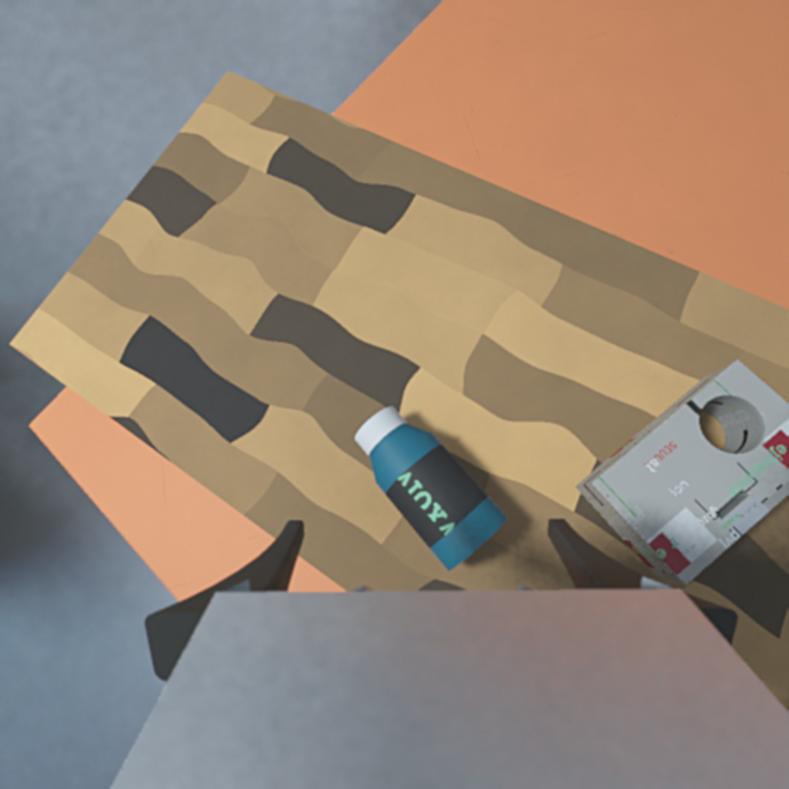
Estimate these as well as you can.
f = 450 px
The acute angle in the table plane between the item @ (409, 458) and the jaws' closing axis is 50 degrees.
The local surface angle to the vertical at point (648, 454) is 90 degrees.
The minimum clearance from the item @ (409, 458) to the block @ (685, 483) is 46 millimetres.
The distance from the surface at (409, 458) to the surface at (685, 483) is 140 millimetres.
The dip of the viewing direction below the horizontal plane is 74 degrees.
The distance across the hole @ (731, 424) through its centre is 31 millimetres.
